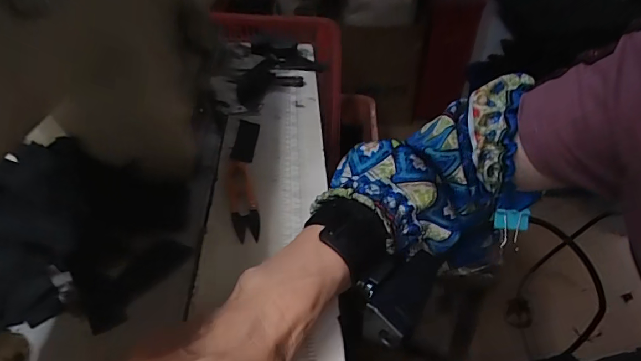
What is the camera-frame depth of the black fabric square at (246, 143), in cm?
48.6
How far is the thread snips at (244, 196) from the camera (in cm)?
40.9
